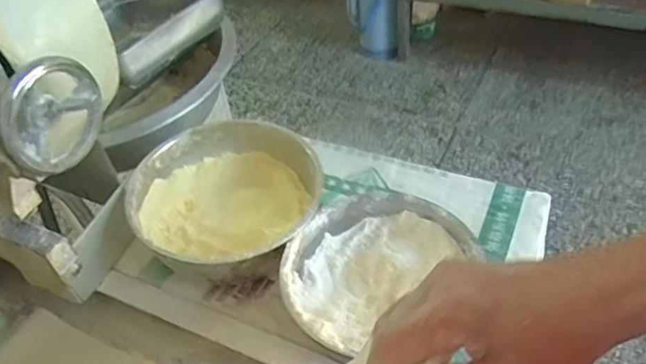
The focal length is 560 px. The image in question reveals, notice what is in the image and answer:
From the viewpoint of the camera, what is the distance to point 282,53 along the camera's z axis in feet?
7.50

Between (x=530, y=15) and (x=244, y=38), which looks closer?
(x=530, y=15)

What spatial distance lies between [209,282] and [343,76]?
155.3cm

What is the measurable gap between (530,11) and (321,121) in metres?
0.82

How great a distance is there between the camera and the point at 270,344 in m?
0.65

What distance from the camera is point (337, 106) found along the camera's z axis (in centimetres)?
200.9

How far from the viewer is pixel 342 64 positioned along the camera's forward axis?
7.345ft

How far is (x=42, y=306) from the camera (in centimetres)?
79.0

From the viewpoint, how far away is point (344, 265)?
71.4 centimetres

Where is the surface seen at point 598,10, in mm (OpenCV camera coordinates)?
(926, -578, 1896)

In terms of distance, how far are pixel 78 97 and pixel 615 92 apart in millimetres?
1948

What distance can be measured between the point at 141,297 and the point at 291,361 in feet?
0.72

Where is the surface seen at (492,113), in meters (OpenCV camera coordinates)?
(0.574, -0.233, 1.907)

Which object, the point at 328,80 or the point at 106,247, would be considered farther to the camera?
the point at 328,80

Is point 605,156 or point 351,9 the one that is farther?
point 351,9

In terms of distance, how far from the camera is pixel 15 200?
58.3cm

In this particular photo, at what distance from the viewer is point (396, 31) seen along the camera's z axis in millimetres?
2077

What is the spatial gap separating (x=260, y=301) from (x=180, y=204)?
20.1cm

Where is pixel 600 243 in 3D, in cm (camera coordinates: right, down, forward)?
(75.1, 16.5, 152.6)

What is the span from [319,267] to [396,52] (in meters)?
1.54

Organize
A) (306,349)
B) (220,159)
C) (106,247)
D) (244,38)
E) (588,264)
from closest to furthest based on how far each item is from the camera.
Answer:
(588,264) < (306,349) < (106,247) < (220,159) < (244,38)

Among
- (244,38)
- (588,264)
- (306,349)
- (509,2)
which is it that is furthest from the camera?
(244,38)

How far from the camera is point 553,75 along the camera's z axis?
6.777ft
